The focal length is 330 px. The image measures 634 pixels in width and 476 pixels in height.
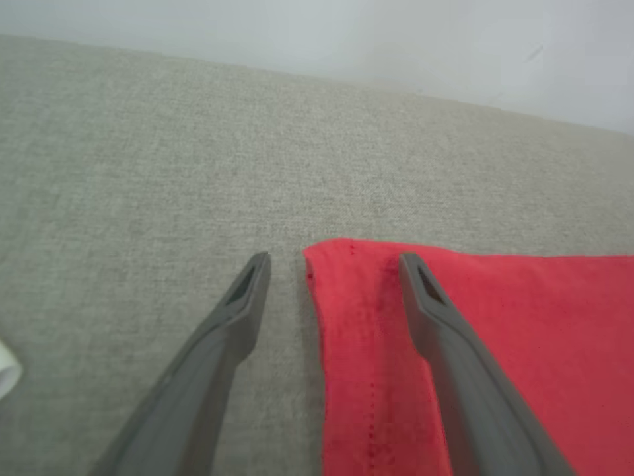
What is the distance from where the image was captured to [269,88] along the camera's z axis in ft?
0.551

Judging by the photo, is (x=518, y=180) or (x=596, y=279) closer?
(x=596, y=279)

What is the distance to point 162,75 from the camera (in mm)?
159

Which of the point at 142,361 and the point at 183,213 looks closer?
the point at 142,361

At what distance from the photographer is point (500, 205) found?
13.6 cm

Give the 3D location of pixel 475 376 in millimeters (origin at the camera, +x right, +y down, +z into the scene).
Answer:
(31, 28, 63)

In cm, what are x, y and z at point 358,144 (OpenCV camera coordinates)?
(1.9, -4.3, 14.7)

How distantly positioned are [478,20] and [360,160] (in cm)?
29.8

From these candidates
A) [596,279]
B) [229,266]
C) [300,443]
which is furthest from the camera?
[596,279]

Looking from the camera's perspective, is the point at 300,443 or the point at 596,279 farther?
the point at 596,279

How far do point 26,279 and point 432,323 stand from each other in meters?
0.107

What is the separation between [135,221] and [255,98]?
0.089 meters

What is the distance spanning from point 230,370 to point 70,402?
38mm

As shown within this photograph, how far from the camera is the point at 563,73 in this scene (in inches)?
14.66

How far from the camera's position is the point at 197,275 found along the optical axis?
0.314ft

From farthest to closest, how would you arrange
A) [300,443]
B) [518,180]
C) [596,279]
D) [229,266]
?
[518,180] > [596,279] > [229,266] > [300,443]

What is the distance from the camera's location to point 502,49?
0.341 m

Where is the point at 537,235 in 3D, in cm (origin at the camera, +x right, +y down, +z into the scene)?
(9.1, -0.1, 12.8)

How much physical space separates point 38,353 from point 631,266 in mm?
211

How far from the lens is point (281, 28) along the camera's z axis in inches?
11.96

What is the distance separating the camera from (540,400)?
3.62 inches

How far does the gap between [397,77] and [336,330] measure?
34.9cm

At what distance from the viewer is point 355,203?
12.3cm
